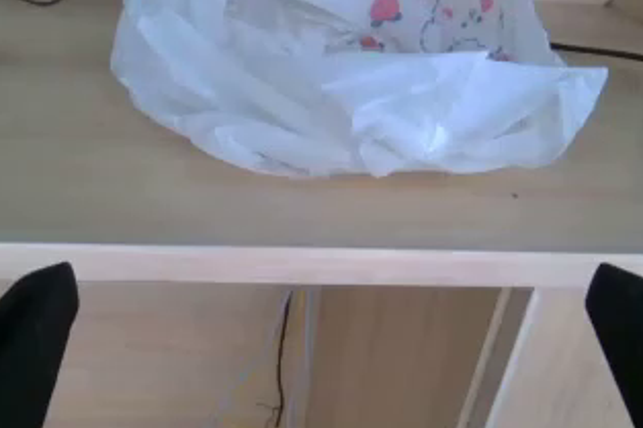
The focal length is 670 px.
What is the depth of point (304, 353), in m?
0.84
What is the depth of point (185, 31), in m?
0.32
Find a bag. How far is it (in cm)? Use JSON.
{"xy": [367, 84], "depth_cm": 24.4}
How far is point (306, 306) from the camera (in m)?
0.79
